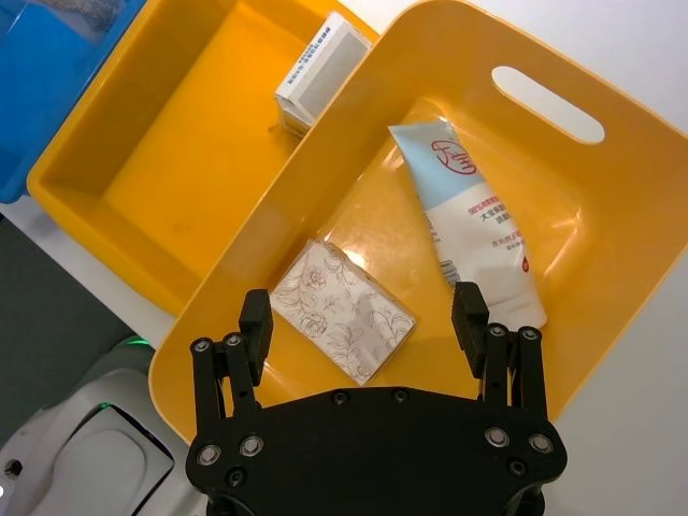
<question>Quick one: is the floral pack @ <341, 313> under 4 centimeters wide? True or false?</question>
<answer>false</answer>
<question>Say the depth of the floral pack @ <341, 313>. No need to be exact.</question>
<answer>0.32 meters, roughly.</answer>
